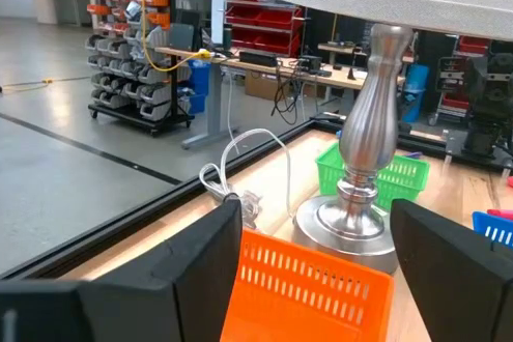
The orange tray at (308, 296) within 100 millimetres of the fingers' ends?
nope
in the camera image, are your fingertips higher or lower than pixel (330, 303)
higher
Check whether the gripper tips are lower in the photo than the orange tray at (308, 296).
nope
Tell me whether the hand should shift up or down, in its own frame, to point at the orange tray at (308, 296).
down
